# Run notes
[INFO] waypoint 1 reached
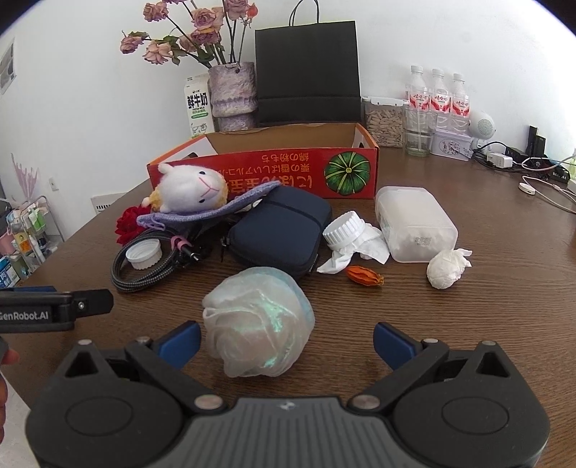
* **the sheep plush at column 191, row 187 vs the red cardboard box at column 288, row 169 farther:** the red cardboard box
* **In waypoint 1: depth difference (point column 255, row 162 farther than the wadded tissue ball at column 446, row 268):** 5.4 inches
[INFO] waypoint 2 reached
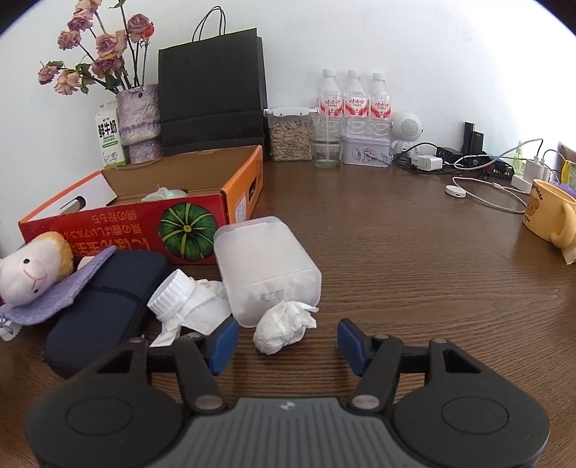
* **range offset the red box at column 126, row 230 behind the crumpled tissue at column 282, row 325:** 2.7 inches
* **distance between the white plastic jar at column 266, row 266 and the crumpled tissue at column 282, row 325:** 1.7 inches
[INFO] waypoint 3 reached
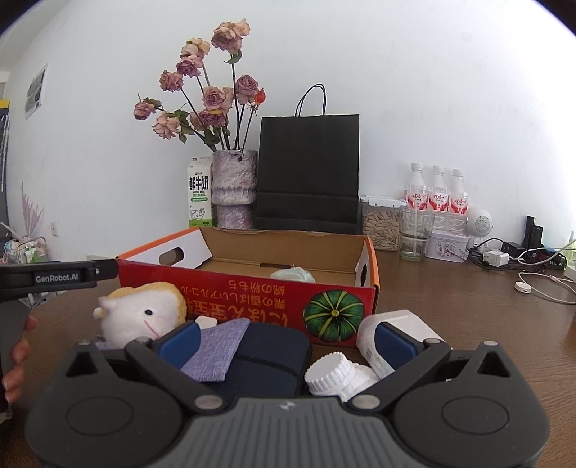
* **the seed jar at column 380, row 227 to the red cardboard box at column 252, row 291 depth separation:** 13.7 inches
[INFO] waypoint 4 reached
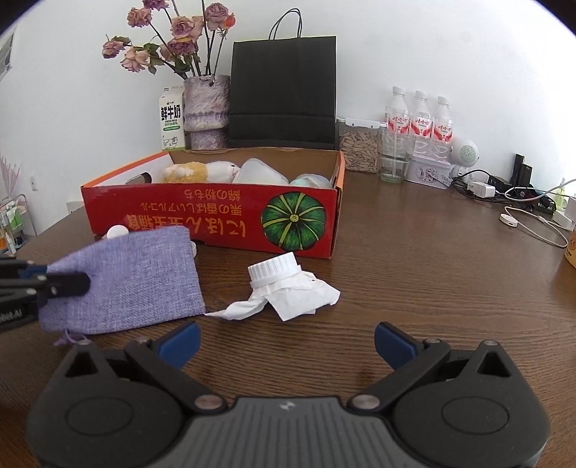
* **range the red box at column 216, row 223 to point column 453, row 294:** 9.4 inches
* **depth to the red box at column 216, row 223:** 10.1 inches
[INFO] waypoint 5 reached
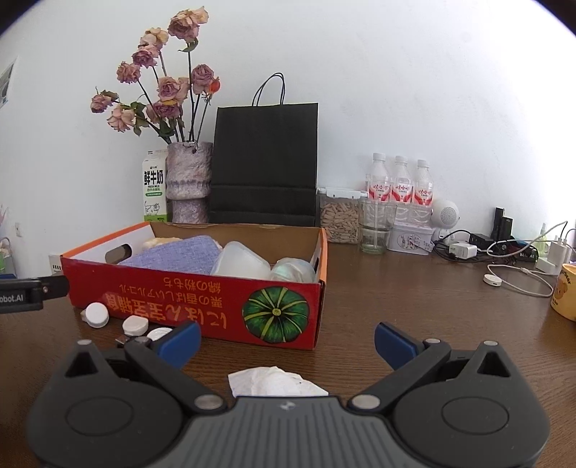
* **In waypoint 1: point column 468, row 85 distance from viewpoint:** 19.6 inches
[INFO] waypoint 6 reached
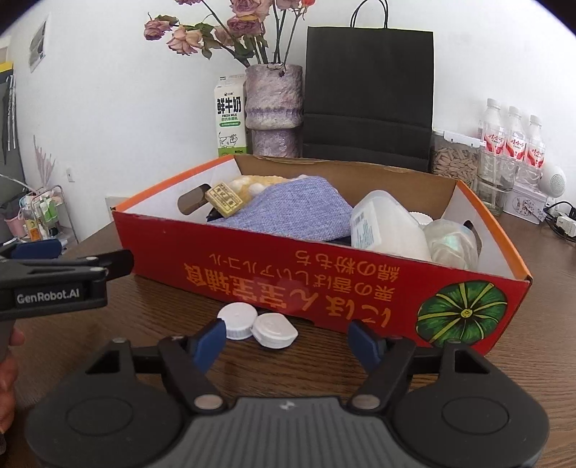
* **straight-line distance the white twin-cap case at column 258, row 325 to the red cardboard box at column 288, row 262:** 1.8 inches
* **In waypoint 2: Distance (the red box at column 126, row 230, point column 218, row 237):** 4.0 inches
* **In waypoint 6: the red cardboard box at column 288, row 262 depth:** 6.2 inches
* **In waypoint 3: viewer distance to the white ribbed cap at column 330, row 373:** 7.3 inches
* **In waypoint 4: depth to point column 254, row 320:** 7.4 inches
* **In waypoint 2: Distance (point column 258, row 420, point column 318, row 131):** 22.9 inches
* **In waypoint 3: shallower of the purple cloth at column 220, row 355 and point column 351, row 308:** the purple cloth at column 220, row 355
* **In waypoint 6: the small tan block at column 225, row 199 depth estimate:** 9.4 inches
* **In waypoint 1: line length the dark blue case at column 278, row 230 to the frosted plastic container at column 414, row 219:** 4.8 inches
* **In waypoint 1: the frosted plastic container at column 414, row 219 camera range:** 8.7 inches
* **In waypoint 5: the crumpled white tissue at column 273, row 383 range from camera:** 6.8 inches
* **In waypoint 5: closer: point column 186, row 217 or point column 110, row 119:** point column 110, row 119
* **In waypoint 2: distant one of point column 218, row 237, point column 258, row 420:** point column 218, row 237
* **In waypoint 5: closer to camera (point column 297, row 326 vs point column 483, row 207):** point column 297, row 326
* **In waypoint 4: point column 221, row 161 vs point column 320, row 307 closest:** point column 320, row 307
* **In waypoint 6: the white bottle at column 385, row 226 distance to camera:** 6.7 inches
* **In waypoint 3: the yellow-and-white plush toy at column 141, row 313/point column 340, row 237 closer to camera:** the yellow-and-white plush toy at column 141, row 313
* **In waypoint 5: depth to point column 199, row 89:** 19.5 inches
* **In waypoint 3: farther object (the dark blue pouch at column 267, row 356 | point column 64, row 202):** point column 64, row 202
